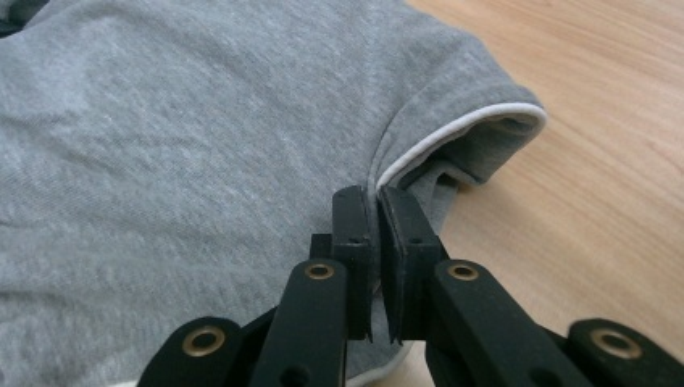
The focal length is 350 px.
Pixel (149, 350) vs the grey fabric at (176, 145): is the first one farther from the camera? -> no
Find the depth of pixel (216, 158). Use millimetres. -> 126 mm
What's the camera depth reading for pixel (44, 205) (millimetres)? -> 118 mm
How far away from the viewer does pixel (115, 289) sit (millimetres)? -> 99 mm
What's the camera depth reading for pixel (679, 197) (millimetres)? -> 135 mm
